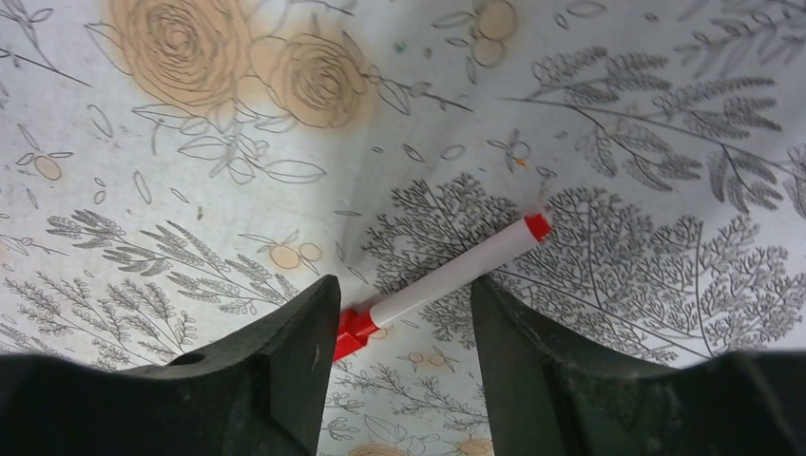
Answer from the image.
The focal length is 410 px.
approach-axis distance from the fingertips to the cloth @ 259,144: 25 millimetres
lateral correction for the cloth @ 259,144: left
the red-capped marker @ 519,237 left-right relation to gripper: right
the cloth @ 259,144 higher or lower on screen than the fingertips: higher
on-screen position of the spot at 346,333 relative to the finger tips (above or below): below
